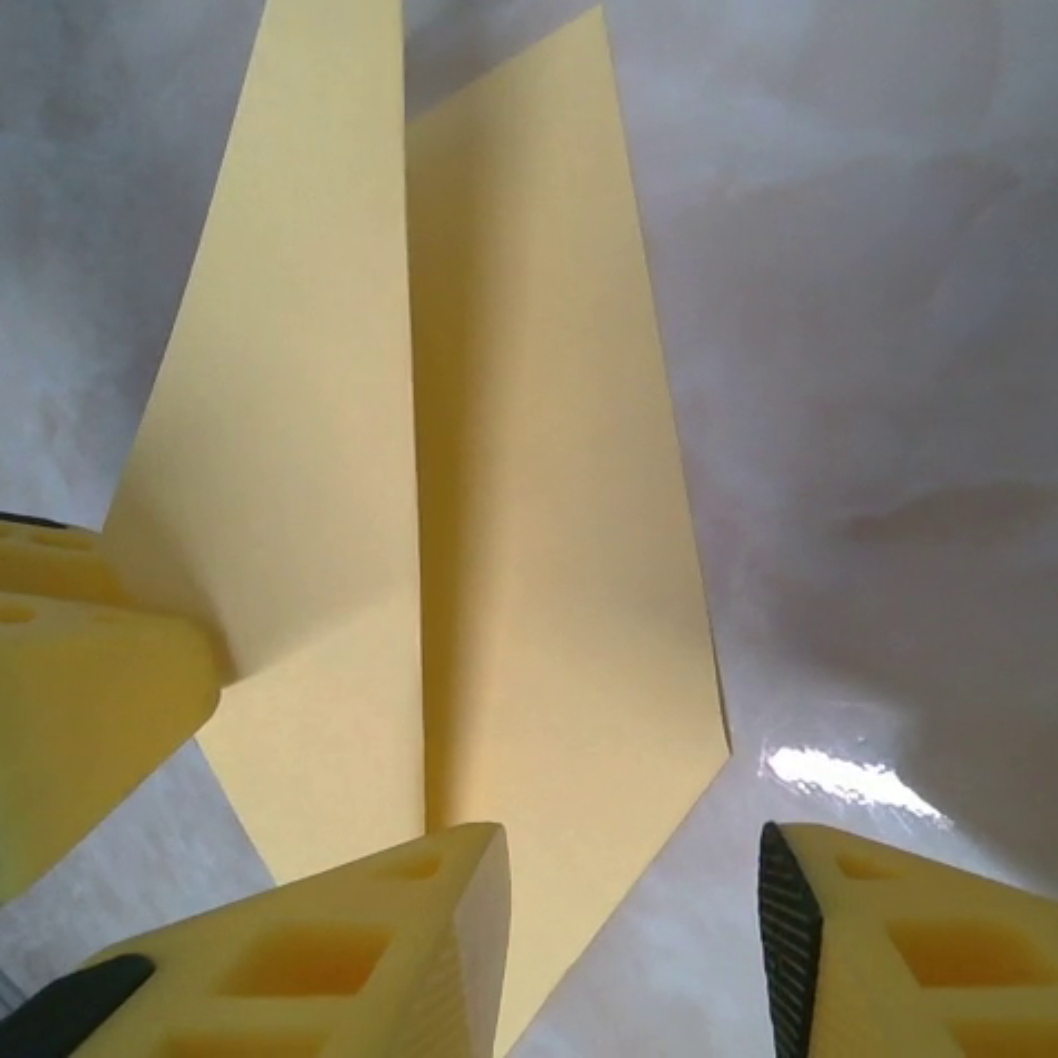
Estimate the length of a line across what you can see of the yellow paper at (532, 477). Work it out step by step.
Physical size: about 12.9 cm
Opposite edges: (475, 85), (598, 925)
Apparent size = sqrt((598 - 475)^2 + (925 - 85)^2) = 849 px
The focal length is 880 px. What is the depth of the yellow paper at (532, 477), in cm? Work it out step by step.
Depth = focal length * physical size / apparent size = 880 * 12.9 / 849 = 13.4 cm
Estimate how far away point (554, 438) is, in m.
0.126
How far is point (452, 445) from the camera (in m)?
0.138
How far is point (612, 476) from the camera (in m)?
0.121
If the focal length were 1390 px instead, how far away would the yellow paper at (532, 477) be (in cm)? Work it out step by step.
Depth = focal length * physical size / apparent size = 1390 * 12.9 / 849 = 21.1 cm
